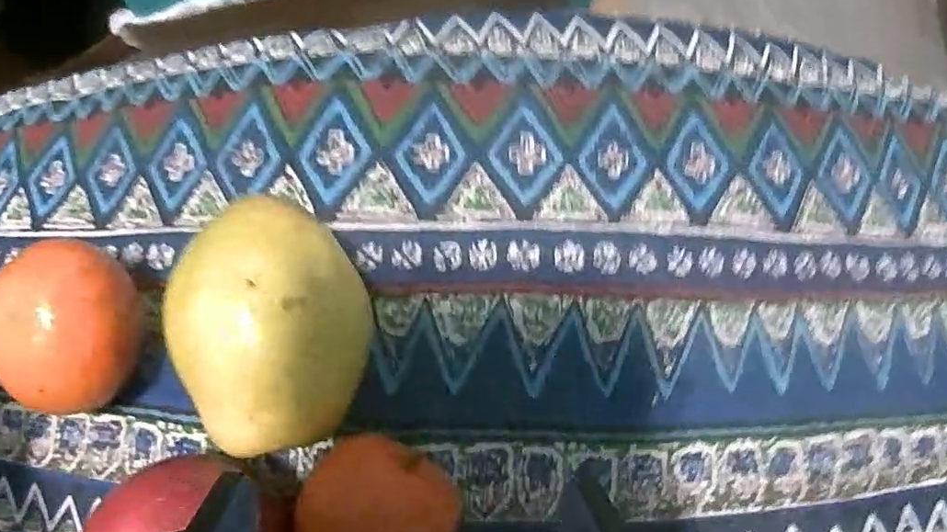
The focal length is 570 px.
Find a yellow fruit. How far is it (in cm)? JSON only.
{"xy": [268, 313], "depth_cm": 14.5}
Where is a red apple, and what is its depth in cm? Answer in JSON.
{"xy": [155, 503], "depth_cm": 13.5}
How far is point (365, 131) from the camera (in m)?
0.210
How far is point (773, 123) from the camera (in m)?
0.191
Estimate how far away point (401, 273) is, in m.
0.205
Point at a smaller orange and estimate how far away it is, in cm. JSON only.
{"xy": [375, 508], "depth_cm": 14.4}
